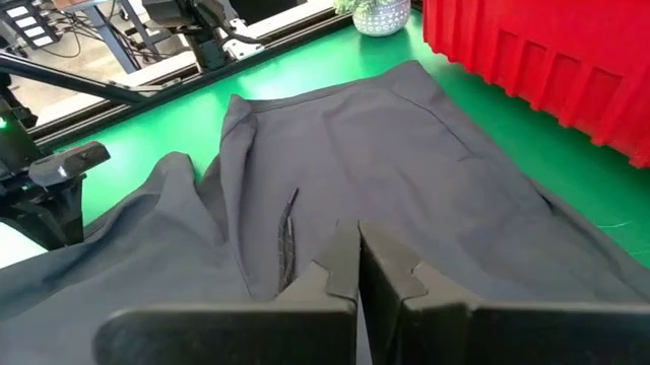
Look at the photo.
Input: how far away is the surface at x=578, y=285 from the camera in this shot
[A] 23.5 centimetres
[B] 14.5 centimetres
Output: [A]
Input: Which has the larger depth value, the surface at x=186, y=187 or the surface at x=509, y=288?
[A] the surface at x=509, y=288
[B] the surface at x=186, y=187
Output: [B]
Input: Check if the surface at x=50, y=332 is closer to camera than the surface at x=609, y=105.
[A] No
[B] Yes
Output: [A]
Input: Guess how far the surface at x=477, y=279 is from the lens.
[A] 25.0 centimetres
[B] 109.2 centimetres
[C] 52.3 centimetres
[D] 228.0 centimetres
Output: [A]
